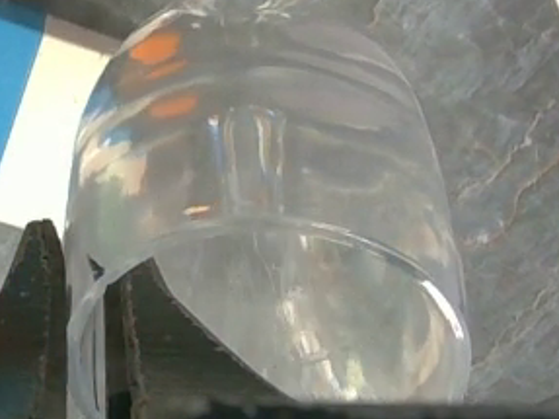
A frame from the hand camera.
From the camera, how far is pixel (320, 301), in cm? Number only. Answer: 15.1
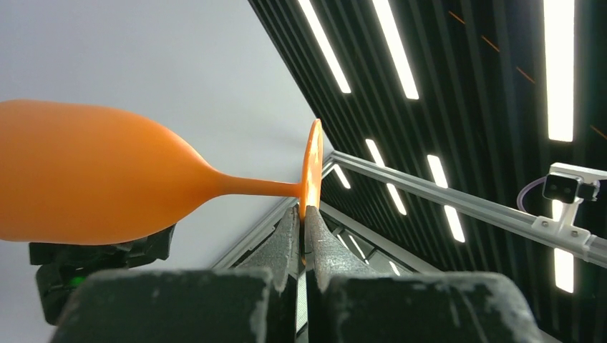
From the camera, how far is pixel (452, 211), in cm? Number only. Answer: 280.7
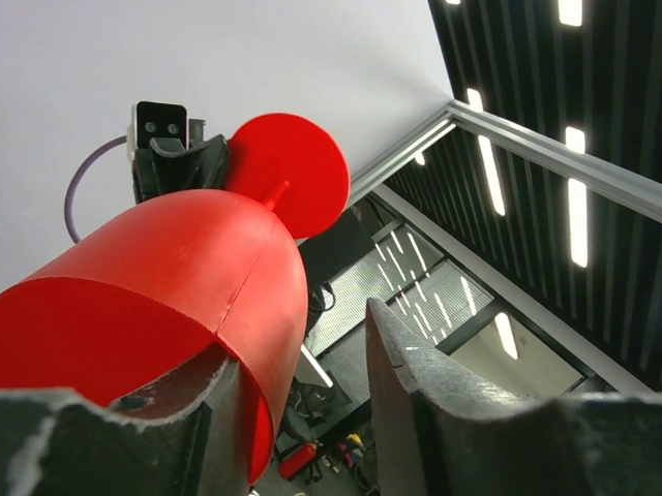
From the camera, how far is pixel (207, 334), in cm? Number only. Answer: 11.3
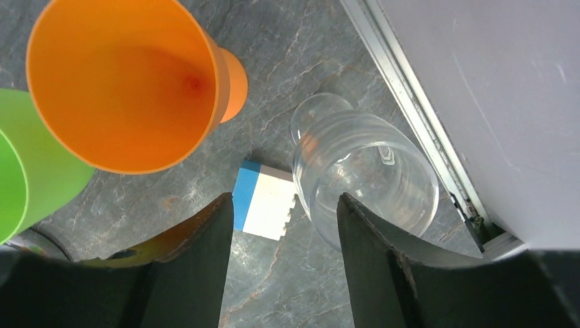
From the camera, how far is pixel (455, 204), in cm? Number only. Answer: 34.7
